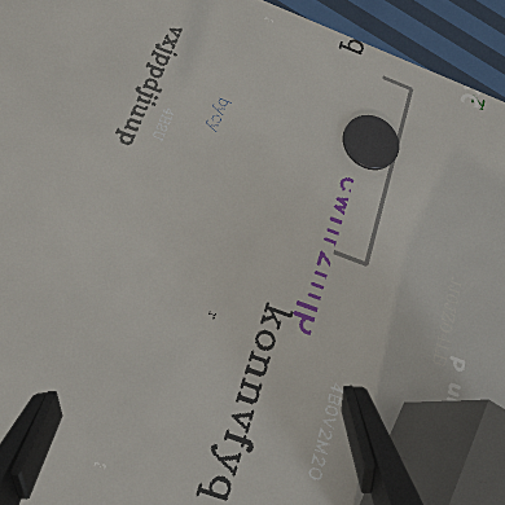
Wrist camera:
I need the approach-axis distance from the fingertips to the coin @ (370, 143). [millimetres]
133 millimetres

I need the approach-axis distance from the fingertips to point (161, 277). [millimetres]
80 millimetres

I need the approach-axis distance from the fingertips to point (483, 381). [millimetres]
71 millimetres

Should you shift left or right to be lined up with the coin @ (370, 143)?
right

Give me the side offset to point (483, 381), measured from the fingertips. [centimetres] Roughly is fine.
right: 11 centimetres

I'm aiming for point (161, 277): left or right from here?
left

